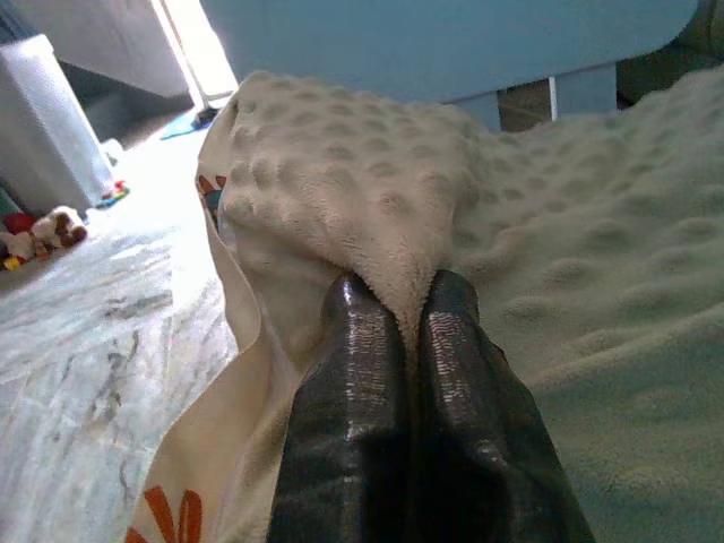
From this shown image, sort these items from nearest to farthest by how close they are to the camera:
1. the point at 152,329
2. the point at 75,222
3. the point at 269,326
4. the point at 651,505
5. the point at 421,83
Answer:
the point at 651,505 < the point at 269,326 < the point at 421,83 < the point at 152,329 < the point at 75,222

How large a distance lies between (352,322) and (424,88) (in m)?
0.313

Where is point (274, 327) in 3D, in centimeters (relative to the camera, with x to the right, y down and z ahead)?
(-2.5, 1.5, 12.2)

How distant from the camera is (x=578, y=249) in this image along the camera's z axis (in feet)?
0.392

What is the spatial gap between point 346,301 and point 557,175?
0.119 m

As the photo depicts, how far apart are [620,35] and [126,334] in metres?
1.040

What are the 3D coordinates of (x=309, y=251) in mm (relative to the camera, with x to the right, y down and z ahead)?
(-14, -4, 105)

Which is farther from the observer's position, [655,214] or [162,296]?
[162,296]

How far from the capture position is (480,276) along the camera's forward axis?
11.1 cm

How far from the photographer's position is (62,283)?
128.4 centimetres

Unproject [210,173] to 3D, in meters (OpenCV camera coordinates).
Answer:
(-0.061, -0.037, 0.178)

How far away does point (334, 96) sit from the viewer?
7.24 inches

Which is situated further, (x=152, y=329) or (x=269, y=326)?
(x=152, y=329)

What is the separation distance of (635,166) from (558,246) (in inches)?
2.53

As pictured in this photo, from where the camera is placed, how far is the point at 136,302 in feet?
3.647

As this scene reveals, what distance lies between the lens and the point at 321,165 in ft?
0.395

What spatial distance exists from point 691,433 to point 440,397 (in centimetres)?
5.0

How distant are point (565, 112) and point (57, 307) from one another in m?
1.285

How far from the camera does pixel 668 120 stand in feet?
0.569

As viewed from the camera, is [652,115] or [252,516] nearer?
[252,516]

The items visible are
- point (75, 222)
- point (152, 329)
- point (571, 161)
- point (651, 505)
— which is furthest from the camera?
point (75, 222)

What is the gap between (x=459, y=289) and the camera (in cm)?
8.4

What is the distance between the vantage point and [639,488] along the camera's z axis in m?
0.075
